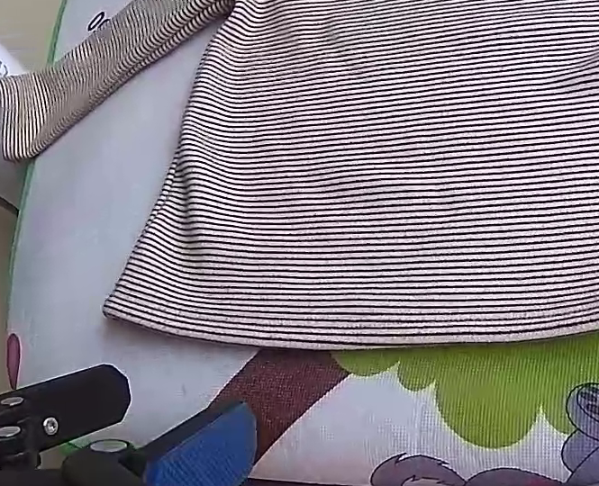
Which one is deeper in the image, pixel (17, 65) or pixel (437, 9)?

Pixel (17, 65) is deeper.

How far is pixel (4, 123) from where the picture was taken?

554mm.

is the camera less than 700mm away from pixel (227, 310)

Yes

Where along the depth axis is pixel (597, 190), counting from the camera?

It's roughly 288mm from the lens.

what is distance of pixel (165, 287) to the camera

Around 383mm.

